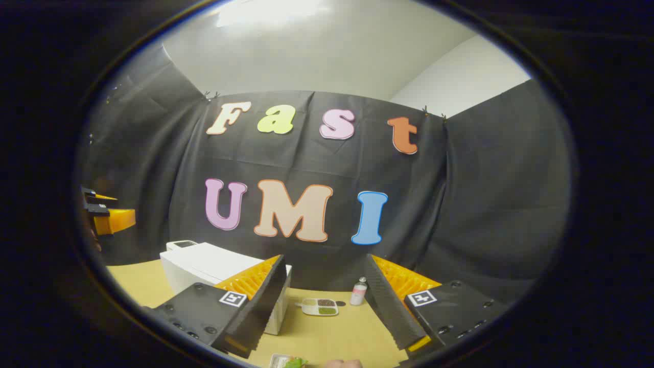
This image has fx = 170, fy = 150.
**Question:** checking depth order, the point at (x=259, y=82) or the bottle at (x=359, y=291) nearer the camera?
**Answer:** bottle at (x=359, y=291)

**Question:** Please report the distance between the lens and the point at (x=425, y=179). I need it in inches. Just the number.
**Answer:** 31.9

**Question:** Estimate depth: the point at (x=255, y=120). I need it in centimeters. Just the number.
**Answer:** 80.2

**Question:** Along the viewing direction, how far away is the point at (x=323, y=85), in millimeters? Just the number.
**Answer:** 1582

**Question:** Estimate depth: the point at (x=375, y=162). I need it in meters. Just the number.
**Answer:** 0.826

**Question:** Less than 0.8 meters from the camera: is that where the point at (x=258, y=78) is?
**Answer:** no

